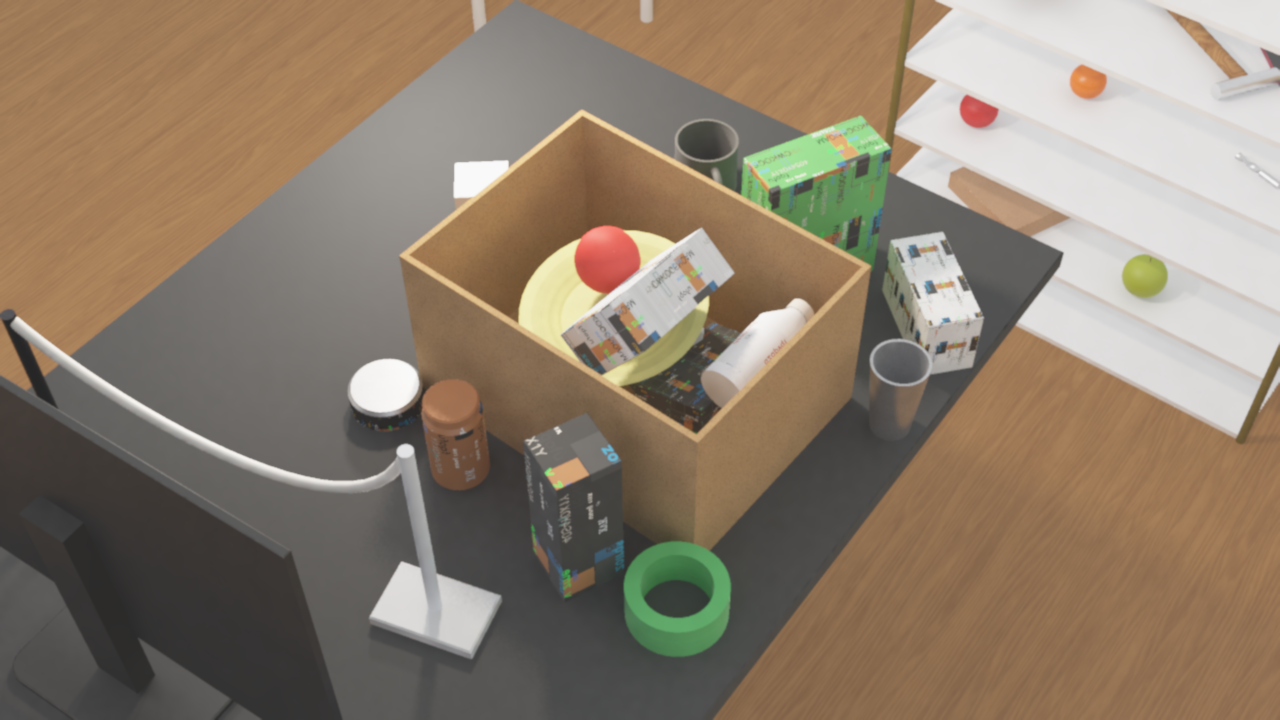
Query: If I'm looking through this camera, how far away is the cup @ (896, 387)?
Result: About 174 cm.
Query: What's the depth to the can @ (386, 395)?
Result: About 183 cm.
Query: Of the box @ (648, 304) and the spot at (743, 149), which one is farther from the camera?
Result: The spot at (743, 149).
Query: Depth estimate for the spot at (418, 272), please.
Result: About 171 cm.
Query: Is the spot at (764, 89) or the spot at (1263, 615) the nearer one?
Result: The spot at (1263, 615).
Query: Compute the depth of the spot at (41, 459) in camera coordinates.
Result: About 137 cm.
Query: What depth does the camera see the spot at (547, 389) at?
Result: About 168 cm.
